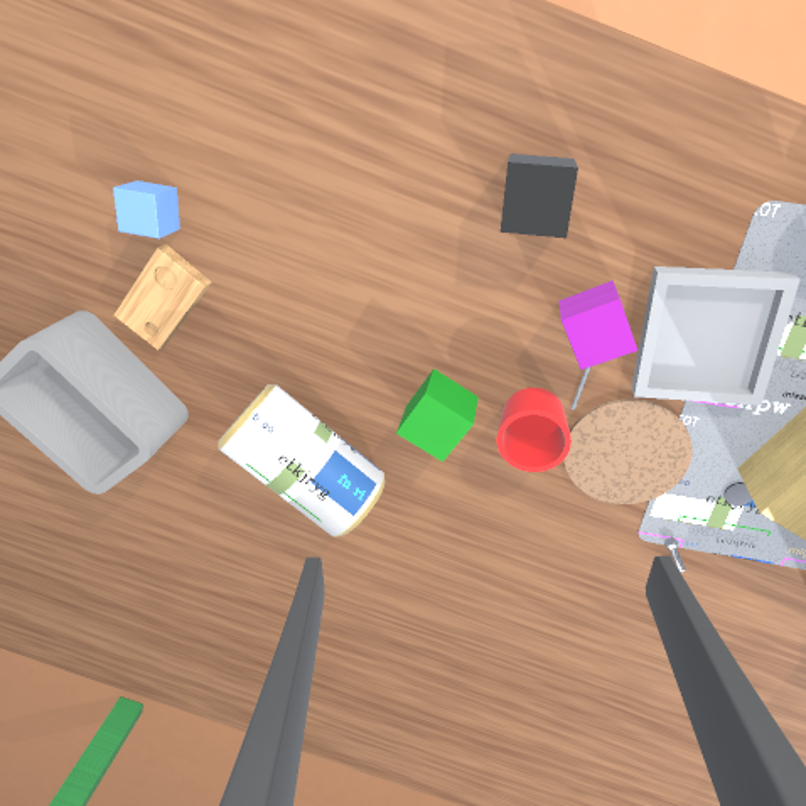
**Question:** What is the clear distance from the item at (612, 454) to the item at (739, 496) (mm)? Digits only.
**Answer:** 37

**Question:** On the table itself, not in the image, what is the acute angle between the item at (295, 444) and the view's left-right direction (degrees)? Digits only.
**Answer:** 41

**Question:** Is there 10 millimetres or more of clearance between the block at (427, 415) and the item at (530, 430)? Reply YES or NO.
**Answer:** YES.

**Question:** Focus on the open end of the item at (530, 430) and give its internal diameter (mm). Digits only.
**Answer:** 45

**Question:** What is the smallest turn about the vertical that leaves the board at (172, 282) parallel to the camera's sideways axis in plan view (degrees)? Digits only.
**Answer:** 49

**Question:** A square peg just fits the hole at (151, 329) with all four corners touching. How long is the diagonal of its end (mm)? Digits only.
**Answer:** 12

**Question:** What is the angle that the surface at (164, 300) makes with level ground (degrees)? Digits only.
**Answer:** 0

